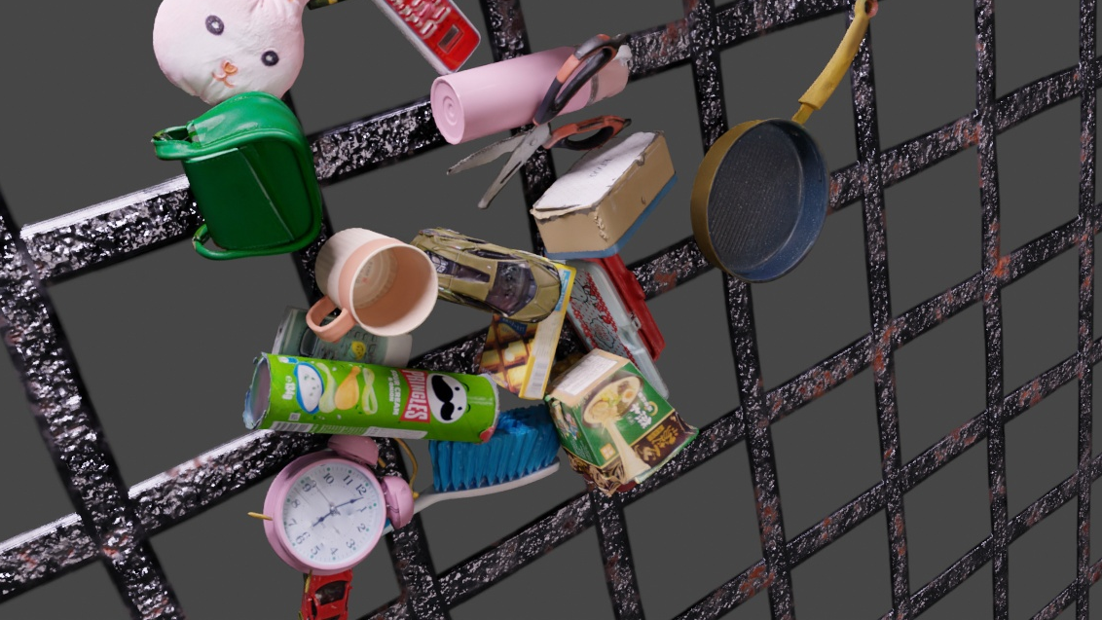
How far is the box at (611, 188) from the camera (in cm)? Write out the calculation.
Edge pixels: (547, 255), (665, 137)
True span across the view ~ 16.8 cm
Span in the image = sqrt((665 - 547)**2 + (255 - 137)**2) = 167 px
Focal length ~ 890 px
Distance = focal length * true span / span in the image = 890 * 16.8 / 167 = 89.5 cm
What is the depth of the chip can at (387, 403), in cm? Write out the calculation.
Edge pixels: (246, 391), (499, 411)
True span across the view ~ 23.9 cm
Span in the image = sqrt((499 - 246)**2 + (411 - 391)**2) = 254 px
Distance = focal length * true span / span in the image = 890 * 23.9 / 254 = 83.7 cm
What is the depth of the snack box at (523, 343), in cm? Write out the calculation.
Edge pixels: (548, 259), (513, 394)
True span across the view ~ 14.4 cm
Span in the image = sqrt((548 - 513)**2 + (394 - 259)**2) = 139 px
Distance = focal length * true span / span in the image = 890 * 14.4 / 139 = 92.2 cm
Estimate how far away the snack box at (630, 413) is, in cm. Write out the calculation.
Edge pixels: (560, 368), (658, 469)
True span across the view ~ 14.4 cm
Span in the image = sqrt((658 - 560)**2 + (469 - 368)**2) = 141 px
Distance = focal length * true span / span in the image = 890 * 14.4 / 141 = 90.9 cm
